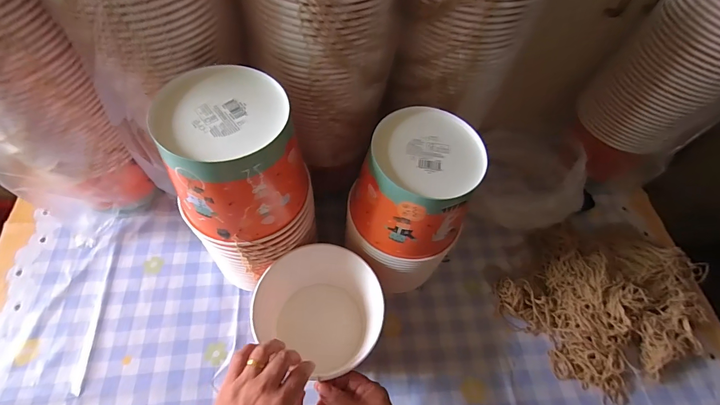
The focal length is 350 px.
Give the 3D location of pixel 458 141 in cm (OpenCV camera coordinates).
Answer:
(11.4, -7.1, 41.1)

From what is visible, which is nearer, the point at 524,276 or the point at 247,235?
the point at 247,235

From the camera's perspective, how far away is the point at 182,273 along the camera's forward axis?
1.941 ft

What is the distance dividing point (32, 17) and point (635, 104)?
31.38 inches

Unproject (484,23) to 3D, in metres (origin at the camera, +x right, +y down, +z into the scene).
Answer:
(0.133, -0.192, 0.378)

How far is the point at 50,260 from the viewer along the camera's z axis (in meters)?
0.588

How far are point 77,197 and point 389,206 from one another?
1.644 feet

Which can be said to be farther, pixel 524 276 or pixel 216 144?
pixel 524 276

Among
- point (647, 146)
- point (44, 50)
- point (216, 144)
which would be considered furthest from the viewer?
point (647, 146)

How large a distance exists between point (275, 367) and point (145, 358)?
289mm

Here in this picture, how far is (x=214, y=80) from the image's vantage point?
1.237ft

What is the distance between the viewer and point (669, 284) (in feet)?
1.950

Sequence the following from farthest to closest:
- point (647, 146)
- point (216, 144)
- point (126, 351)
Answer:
point (647, 146) > point (126, 351) > point (216, 144)

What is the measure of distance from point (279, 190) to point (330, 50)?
160 millimetres

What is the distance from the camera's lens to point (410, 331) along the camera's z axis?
0.575 meters

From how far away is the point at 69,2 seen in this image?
31.6cm

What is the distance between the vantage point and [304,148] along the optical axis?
0.508m

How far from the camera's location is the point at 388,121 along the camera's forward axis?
16.32 inches

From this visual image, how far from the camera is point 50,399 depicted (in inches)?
19.24

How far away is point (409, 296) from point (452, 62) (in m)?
0.375

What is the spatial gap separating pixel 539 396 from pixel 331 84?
54.5 cm

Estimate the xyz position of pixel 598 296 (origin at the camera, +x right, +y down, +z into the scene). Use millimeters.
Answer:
(383, 152, 567)

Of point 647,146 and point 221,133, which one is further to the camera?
point 647,146
